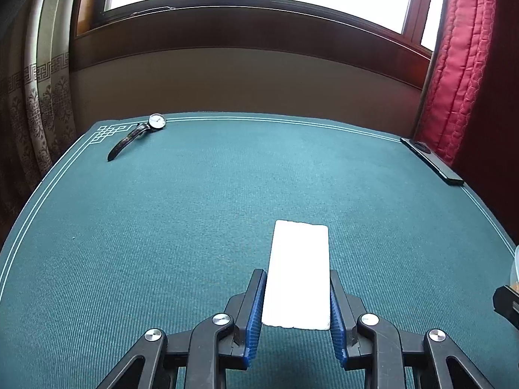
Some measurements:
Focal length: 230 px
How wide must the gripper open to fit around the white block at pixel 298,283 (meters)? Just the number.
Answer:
0.029
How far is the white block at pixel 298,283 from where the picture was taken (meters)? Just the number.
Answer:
0.101
